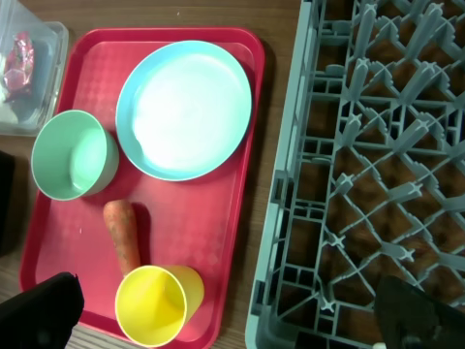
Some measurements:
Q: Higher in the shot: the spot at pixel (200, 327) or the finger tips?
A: The finger tips.
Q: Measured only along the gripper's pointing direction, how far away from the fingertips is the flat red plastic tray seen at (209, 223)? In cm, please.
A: About 25.2 cm.
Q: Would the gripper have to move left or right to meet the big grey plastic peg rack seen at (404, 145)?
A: Right.
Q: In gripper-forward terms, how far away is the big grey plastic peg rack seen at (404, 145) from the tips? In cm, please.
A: About 22.0 cm.
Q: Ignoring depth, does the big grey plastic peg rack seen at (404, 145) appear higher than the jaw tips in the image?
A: Yes.
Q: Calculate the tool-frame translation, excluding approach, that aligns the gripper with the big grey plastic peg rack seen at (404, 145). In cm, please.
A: Right 17.4 cm, down 3.1 cm.
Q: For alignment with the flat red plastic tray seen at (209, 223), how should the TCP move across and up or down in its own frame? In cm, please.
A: Left 2.2 cm, down 14.3 cm.
